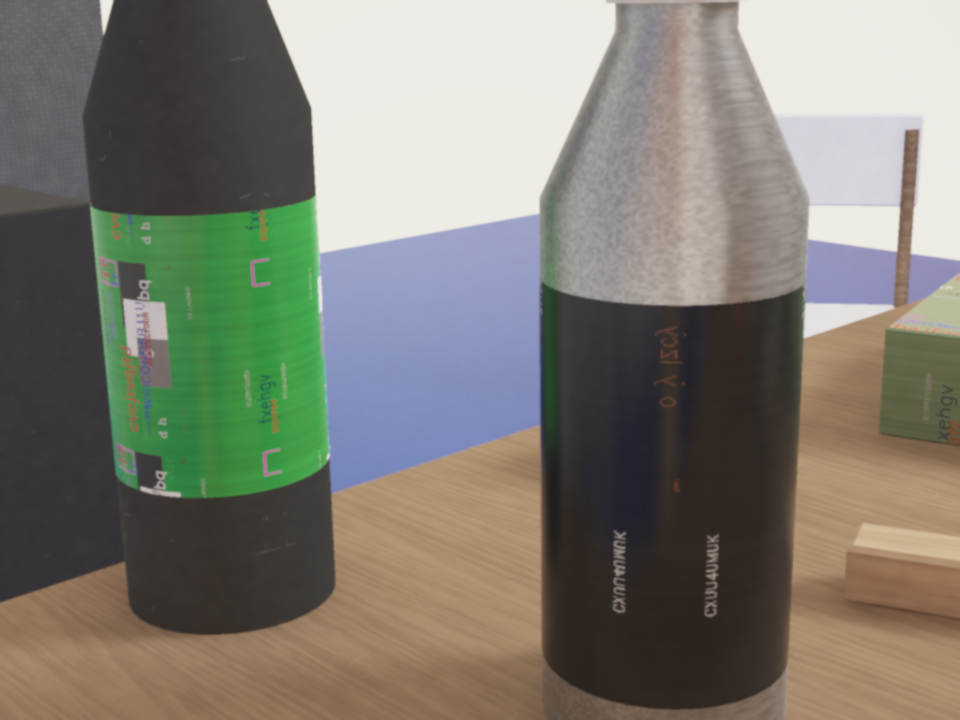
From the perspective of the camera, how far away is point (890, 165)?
2683 millimetres

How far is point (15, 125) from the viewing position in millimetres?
3233

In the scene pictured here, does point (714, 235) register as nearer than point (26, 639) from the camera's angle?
Yes

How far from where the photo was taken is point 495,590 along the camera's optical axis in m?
0.391

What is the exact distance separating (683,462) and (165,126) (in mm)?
151

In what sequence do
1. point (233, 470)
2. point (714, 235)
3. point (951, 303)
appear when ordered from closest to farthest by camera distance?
1. point (714, 235)
2. point (233, 470)
3. point (951, 303)

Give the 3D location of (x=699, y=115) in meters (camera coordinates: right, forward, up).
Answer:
(0.044, 0.270, 0.049)

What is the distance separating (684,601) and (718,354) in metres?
0.055

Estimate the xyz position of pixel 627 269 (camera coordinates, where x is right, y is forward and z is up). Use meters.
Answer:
(0.030, 0.273, 0.018)

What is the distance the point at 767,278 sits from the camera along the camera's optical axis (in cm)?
27.5

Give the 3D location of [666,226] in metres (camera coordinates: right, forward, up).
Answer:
(0.037, 0.268, 0.027)

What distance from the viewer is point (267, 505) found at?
1.187 ft

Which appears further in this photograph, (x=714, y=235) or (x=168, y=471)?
(x=168, y=471)

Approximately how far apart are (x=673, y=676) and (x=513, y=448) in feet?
0.725

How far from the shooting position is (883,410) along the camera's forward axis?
1.688ft

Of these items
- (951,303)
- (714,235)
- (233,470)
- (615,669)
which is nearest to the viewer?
(714,235)

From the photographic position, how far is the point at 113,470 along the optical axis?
2.116 metres

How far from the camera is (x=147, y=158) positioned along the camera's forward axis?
1.093 feet

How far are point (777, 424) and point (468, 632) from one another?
119 millimetres

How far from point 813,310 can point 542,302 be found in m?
2.532

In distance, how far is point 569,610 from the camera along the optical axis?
30.3 centimetres

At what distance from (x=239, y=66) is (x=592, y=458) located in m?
0.135

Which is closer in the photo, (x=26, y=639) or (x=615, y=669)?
(x=615, y=669)
